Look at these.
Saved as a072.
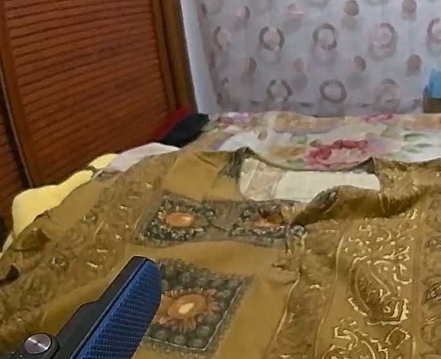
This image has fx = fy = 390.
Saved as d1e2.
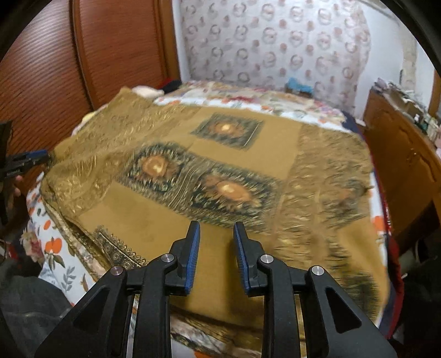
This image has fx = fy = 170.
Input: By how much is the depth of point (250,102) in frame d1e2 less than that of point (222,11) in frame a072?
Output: 119.7 centimetres
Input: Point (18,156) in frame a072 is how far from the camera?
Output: Approx. 95.7 centimetres
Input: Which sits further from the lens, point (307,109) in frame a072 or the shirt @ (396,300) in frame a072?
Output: Point (307,109) in frame a072
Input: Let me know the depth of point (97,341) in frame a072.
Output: Approx. 8.1 centimetres
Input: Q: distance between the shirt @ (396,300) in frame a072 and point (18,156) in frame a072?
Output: Approx. 98.2 centimetres
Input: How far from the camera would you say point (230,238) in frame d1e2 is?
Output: Approx. 13.7 centimetres
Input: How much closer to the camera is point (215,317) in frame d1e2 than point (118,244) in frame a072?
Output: 32.2 centimetres
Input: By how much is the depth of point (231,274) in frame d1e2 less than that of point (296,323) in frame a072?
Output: 15.3 centimetres
